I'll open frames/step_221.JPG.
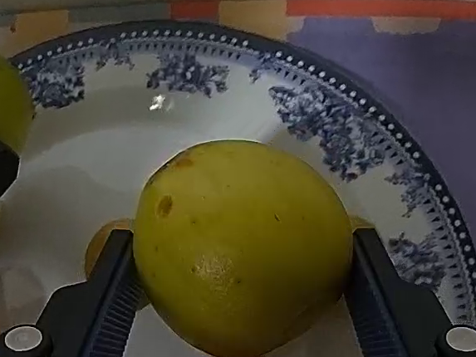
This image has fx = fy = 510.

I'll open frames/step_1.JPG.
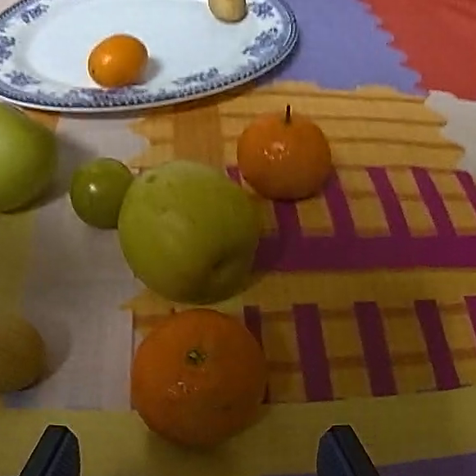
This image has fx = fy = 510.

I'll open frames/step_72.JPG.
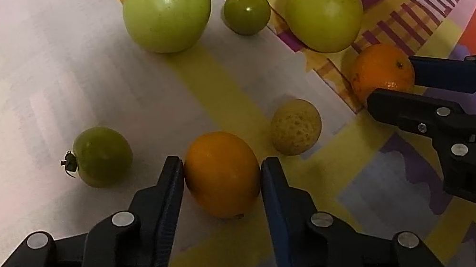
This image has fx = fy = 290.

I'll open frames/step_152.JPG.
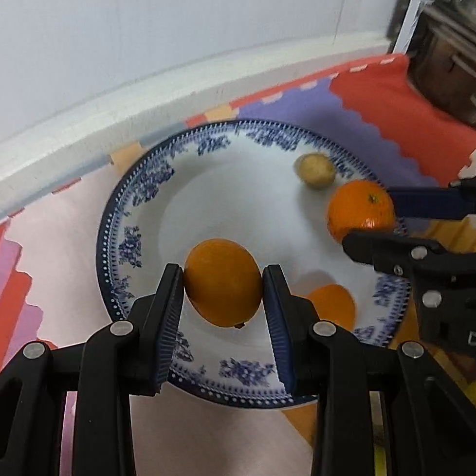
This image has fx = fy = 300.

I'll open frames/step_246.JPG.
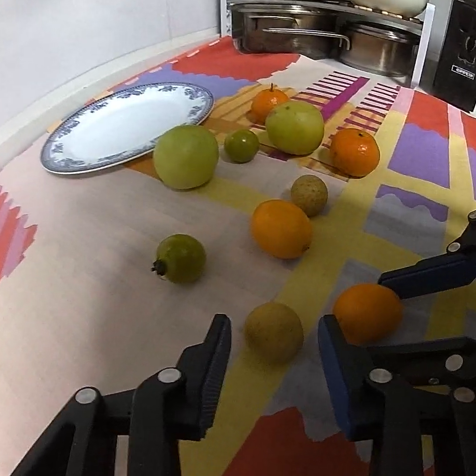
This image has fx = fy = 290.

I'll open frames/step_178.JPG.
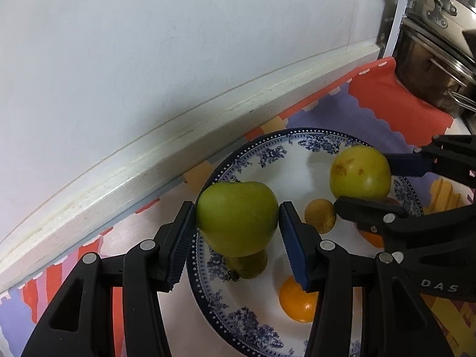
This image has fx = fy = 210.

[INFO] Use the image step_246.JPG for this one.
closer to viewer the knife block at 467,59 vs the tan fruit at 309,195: The tan fruit.
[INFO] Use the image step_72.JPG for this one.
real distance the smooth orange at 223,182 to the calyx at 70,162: 67 mm.
